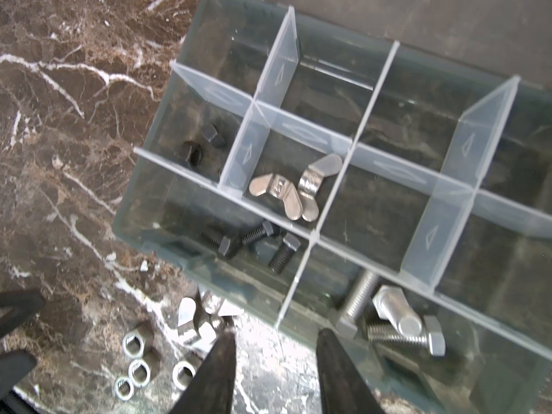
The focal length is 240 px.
Prompt: Rotating the picture 90 degrees counterclockwise, which would sit farther left, the marble at (x=55, y=72) or the hex nut at (x=137, y=339)?
Response: The marble

Prompt: Would a sideways shift to the camera's left take the gripper toward or away from the hex nut at (x=137, y=339)?
Response: Toward

Prompt: If a marble started at the marble at (x=55, y=72) and rolled straight toward the left edge of the photo, would it cross the photo's centre line?
Response: No

Prompt: Suppose the photo is turned upside down. Does the hex nut at (x=137, y=339) end up nearer the top than the marble at (x=55, y=72)?
Response: Yes

